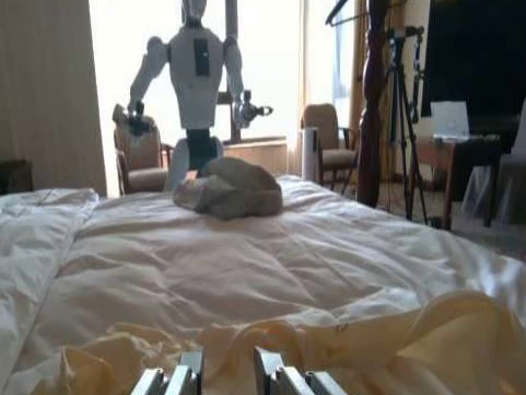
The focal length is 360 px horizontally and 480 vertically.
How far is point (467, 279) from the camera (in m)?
0.722
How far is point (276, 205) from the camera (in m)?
1.279
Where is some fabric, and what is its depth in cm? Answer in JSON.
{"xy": [234, 188], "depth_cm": 129.5}
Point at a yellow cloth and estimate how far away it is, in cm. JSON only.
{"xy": [451, 379], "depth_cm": 43.6}
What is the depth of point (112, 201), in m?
1.521
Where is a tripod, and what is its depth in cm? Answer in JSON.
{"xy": [397, 61], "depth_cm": 257.5}
